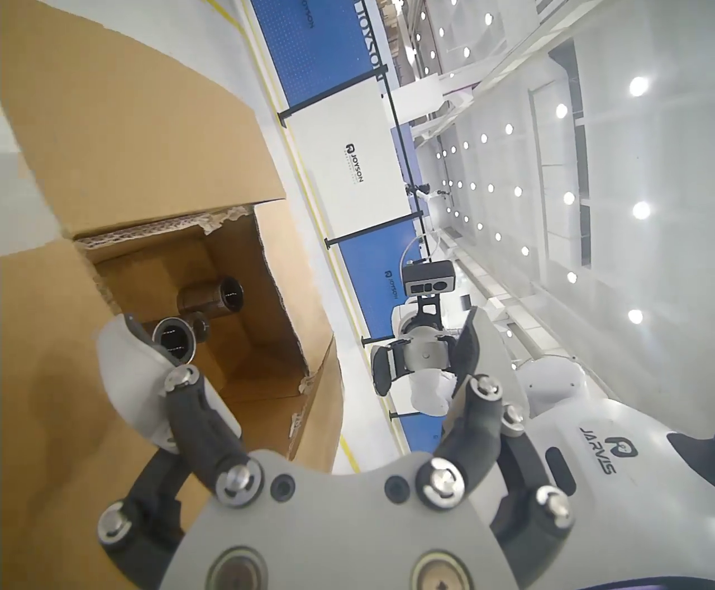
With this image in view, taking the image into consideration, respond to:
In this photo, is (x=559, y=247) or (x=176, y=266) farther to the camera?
(x=559, y=247)

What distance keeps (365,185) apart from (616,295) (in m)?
4.757

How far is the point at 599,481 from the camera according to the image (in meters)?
0.285

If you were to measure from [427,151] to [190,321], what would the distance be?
7.947 metres

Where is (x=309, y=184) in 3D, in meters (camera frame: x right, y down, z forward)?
(-0.365, -1.293, 2.976)

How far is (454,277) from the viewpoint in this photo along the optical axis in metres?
0.338

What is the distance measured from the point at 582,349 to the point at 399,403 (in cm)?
417.7

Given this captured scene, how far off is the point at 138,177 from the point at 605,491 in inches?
20.68

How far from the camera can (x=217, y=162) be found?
0.746 feet

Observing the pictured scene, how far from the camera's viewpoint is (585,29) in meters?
3.434

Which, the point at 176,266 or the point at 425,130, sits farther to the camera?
the point at 425,130

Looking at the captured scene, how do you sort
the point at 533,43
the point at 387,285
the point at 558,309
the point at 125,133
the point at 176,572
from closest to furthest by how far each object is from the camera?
the point at 176,572
the point at 125,133
the point at 387,285
the point at 533,43
the point at 558,309

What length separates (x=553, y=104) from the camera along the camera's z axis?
4.418 meters

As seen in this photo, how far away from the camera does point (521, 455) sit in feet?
0.240

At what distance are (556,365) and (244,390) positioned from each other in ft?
1.882

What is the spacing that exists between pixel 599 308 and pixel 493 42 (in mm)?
5340

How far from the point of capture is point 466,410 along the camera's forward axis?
0.246 ft

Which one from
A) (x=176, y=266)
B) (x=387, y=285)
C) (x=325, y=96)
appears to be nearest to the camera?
(x=176, y=266)

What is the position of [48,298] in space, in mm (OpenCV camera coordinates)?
(-120, -1, 101)

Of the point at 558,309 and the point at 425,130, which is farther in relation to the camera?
the point at 425,130

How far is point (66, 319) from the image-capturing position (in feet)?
0.350

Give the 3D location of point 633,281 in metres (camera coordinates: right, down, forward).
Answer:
(4.621, -0.294, 3.926)

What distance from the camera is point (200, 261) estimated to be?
40.6cm
